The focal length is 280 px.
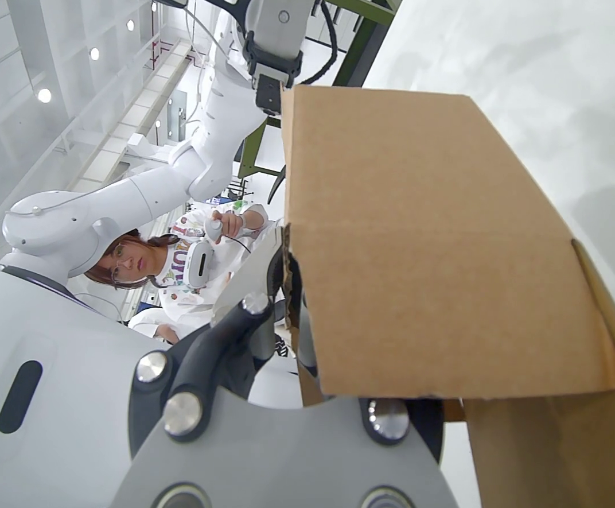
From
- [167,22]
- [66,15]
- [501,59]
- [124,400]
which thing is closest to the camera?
[501,59]

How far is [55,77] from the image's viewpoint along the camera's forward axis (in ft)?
11.71

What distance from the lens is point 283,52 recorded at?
199 millimetres

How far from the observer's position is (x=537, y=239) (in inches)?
2.95

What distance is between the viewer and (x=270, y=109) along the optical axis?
22.5 cm

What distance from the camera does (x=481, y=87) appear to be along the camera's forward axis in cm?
24.4

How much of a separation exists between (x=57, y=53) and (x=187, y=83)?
2.48 m

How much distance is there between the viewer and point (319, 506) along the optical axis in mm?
48

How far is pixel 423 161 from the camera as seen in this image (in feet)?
0.29

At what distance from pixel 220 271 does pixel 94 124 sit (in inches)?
234.03

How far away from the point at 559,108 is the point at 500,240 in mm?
196

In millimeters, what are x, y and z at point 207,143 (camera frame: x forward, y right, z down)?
(447, -175, -191)

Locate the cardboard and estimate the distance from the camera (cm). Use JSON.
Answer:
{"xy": [425, 256], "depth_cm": 7.0}

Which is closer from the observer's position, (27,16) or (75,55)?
(27,16)

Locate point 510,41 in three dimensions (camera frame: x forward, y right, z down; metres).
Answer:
(0.214, 0.182, -0.188)

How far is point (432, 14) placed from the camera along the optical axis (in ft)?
1.02

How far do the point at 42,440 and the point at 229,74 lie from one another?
475 mm

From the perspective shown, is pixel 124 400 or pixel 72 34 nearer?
pixel 124 400
